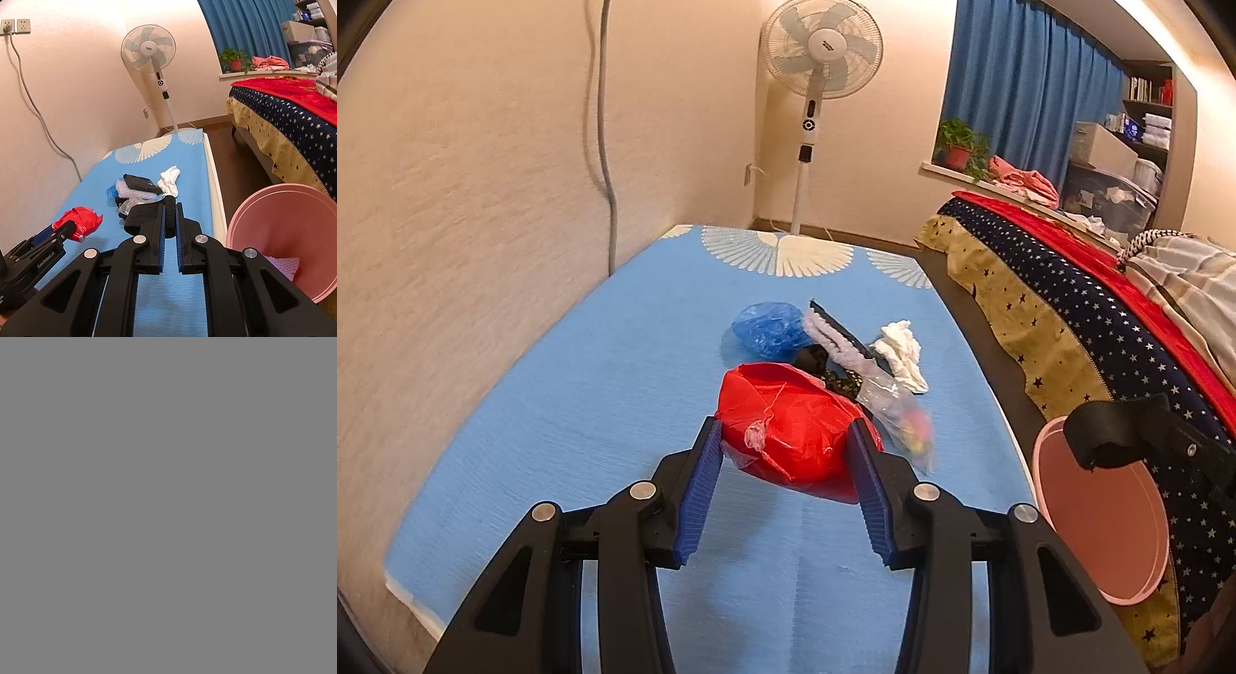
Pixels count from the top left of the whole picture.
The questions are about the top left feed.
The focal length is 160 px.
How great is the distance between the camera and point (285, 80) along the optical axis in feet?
2.111

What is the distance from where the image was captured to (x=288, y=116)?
327 mm

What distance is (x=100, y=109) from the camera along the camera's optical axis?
72.9 centimetres

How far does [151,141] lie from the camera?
2.183 ft

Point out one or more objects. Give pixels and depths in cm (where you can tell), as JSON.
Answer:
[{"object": "black ribbed elastic band", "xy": [143, 213]}, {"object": "dark floor strip", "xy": [232, 166], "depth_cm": 97.3}, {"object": "standing fan", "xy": [151, 52], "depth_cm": 98.0}, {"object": "bed", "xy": [312, 124]}, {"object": "pink bin", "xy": [286, 228], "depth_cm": 28.4}, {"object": "pink foam net", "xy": [286, 264]}]

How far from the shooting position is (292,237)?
0.274 meters

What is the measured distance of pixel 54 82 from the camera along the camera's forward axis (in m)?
0.425

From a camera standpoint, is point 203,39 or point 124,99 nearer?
point 124,99

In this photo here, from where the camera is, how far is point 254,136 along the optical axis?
65.5 cm

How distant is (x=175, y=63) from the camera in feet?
4.231

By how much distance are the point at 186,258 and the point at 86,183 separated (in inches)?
21.50

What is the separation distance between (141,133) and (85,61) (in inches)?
28.39

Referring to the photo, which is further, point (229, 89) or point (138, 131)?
point (229, 89)

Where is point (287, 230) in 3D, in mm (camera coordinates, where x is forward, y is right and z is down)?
(283, 285, 147)

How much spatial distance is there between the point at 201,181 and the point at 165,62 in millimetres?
1178

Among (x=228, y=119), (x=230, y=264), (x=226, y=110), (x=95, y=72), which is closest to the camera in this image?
(x=230, y=264)

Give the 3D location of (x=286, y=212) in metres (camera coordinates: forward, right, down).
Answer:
(0.274, 0.264, 0.098)

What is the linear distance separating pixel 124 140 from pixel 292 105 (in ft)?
2.856
